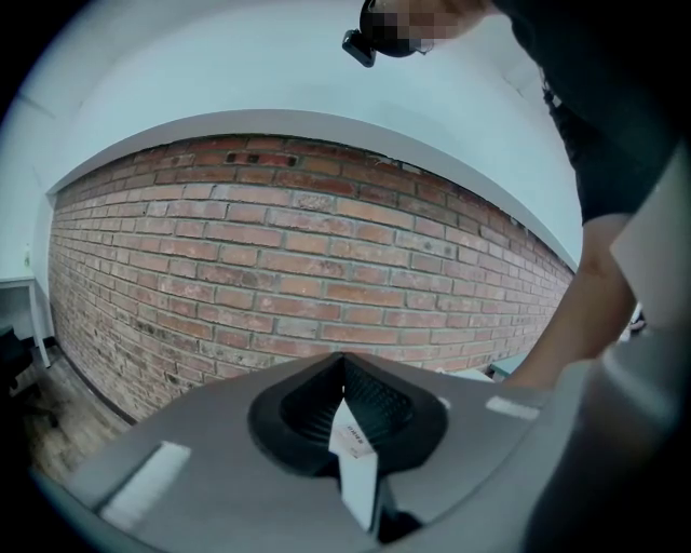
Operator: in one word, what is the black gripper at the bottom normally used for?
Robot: grasping
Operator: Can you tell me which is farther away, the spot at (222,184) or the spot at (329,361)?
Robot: spot at (222,184)
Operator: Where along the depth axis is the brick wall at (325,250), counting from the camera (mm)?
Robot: 417
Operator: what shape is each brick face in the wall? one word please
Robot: rectangular
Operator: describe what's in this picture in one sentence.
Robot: a fisheye view of a room with a red brick wall, a black gripper holding a small white item with print on it, and a person in dark clothes leaning in on the right.
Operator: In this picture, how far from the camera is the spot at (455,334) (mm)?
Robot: 499
